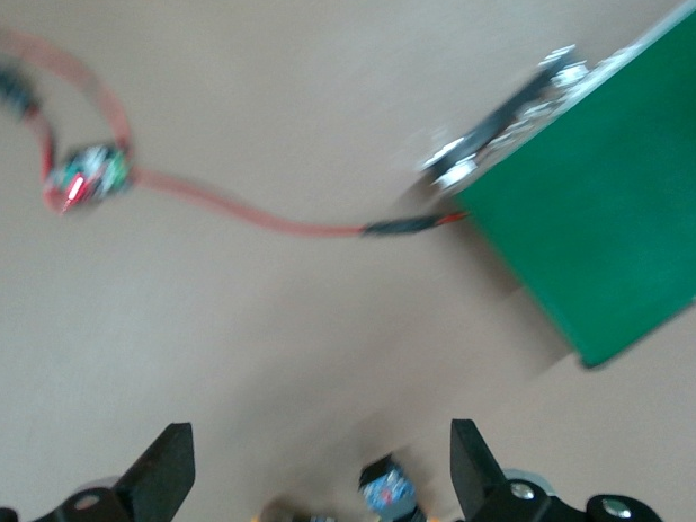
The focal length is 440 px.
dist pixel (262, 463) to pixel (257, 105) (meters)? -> 0.305 meters
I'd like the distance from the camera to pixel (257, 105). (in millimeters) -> 336 millimeters
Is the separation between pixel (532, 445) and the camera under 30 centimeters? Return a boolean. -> false
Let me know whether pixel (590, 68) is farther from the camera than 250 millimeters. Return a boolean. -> true
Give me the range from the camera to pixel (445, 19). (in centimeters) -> 31.9 centimeters
